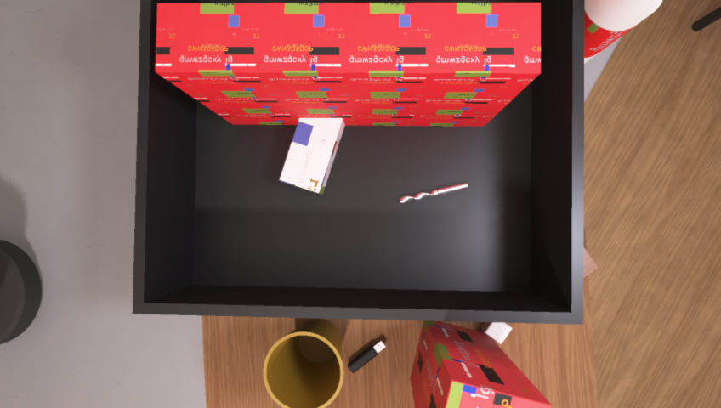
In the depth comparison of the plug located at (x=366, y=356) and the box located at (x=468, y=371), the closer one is the box.
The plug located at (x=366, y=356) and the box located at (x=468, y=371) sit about 19.0 cm from each other.
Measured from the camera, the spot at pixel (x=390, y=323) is 55.4 cm away.
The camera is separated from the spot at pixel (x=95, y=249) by 57.0 cm.
